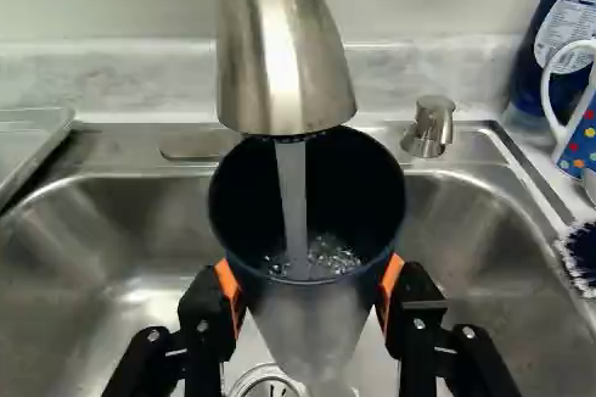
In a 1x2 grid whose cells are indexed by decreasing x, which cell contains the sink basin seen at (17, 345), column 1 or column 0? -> column 1
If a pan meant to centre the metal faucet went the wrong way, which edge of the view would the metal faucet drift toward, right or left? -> right
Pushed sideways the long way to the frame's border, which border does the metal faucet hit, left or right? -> left
